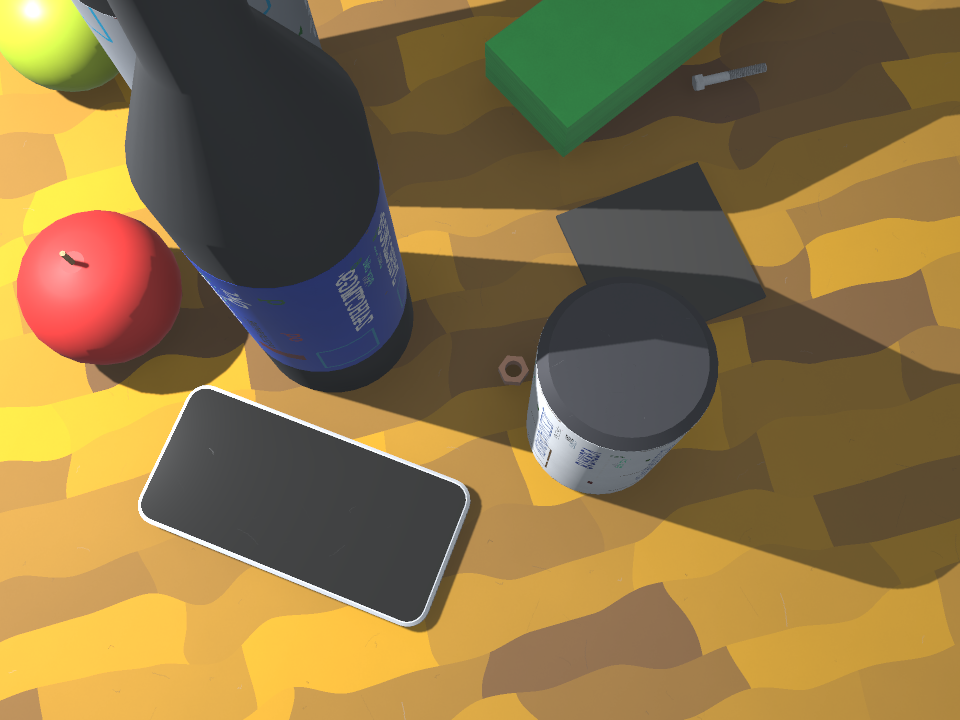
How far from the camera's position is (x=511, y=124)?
51.3cm

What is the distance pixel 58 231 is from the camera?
43.2cm

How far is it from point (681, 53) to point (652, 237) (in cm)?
10.0

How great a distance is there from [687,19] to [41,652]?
0.433m

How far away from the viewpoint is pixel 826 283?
487mm

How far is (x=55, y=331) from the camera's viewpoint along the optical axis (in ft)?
1.406

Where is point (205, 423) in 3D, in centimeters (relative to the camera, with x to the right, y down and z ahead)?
(-13.0, 3.0, 46.3)

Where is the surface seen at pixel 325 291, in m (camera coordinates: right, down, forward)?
(-0.055, -0.024, 0.347)

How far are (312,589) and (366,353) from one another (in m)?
0.111

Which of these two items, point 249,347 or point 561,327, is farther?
point 249,347

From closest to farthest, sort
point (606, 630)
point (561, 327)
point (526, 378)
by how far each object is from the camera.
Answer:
point (561, 327) < point (606, 630) < point (526, 378)

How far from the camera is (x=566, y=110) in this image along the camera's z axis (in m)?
0.478

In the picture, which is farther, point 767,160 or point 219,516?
point 767,160

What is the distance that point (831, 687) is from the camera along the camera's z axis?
43.6cm

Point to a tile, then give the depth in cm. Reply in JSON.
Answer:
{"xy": [665, 241], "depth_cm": 49.1}

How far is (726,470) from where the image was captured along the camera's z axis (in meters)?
0.462

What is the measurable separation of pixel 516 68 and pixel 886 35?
206 mm

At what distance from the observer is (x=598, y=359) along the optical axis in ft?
1.152

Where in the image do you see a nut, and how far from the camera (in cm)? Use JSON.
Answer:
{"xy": [517, 362], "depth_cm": 47.2}
